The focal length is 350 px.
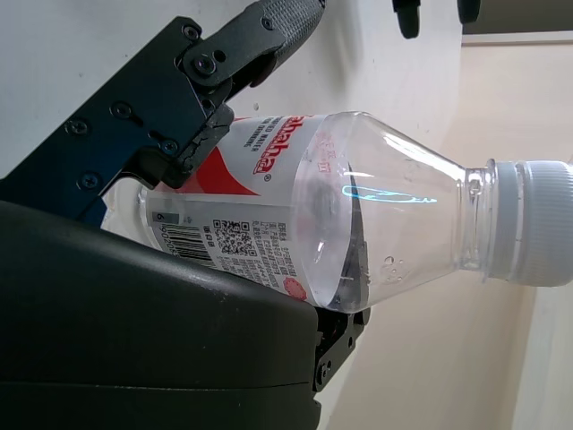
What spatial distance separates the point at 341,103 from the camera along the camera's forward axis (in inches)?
13.74

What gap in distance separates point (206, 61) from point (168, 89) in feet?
0.04

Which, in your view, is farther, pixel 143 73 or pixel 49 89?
pixel 49 89

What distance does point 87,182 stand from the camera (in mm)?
69

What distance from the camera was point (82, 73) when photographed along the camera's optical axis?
143mm

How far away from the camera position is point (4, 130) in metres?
0.13

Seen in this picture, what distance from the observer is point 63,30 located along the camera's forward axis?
13.4 cm

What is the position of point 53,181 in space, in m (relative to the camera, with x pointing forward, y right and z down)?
(0.066, -0.045, -0.007)

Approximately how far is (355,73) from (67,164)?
1.118ft

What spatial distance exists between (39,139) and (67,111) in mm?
16

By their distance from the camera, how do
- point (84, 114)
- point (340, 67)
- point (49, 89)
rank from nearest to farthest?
point (84, 114) → point (49, 89) → point (340, 67)

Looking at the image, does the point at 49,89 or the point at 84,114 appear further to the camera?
the point at 49,89

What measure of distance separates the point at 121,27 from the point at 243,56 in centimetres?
10.1

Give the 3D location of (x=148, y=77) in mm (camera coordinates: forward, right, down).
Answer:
(76, -32, -30)

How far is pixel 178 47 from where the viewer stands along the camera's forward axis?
0.08 meters

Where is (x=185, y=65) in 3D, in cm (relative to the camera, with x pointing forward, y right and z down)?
(7.9, -2.4, -3.4)

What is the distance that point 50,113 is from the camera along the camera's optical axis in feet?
0.45

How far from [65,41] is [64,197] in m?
0.10

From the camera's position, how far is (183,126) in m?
0.08

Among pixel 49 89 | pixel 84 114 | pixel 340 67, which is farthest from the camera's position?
pixel 340 67

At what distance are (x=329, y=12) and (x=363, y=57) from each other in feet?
0.29

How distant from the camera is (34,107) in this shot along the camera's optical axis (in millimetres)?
132
